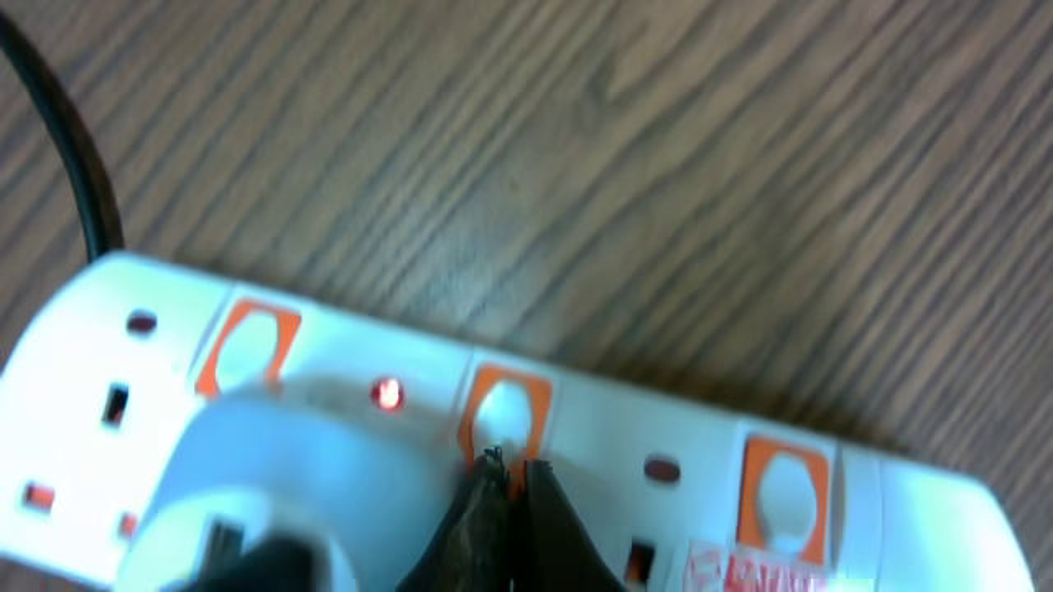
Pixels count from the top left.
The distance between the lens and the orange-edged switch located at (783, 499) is 0.10 m.
